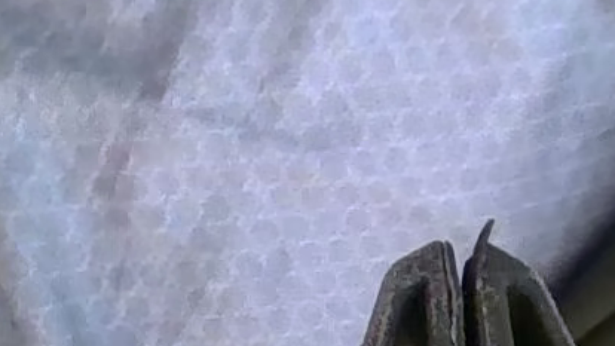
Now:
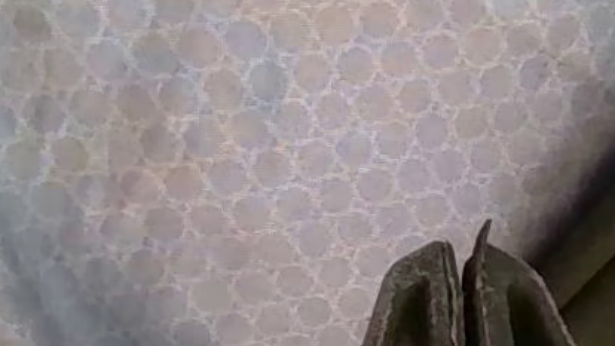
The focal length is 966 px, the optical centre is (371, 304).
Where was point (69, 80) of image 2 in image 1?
[140, 257]
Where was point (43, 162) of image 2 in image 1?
[118, 312]
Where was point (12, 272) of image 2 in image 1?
out of view
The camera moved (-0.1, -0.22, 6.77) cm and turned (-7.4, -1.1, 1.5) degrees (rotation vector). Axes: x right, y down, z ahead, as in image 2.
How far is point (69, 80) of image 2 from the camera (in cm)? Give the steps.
In image 1: (140, 257)
Lens distortion: small
Without the rotation = (140, 257) rotated by (7.4, 1.1, -1.5) degrees = (154, 137)
Disparity in x = 154 - 69 = 85 px
Pixels from centre = 154 - 371 = -217 px
Depth = (focal length * move right - pixels from centre * move ahead) / disparity = (966 * (-0.1) - (-217) * 6.77) / 85 = (-96.6 - (-1469.09)) / 85 = 1372.49 / 85 = 16.1 cm
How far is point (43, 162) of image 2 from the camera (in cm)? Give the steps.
In image 1: (118, 312)
Lens distortion: small
Without the rotation = (118, 312) rotated by (7.4, 1.1, -1.5) degrees = (135, 193)
Disparity in x = 135 - 43 = 92 px
Pixels from centre = 135 - 371 = -236 px
Depth = (focal length * move right - pixels from centre * move ahead) / disparity = (966 * (-0.1) - (-236) * 6.77) / 92 = (-96.6 - (-1597.72)) / 92 = 1501.12 / 92 = 16.3 cm
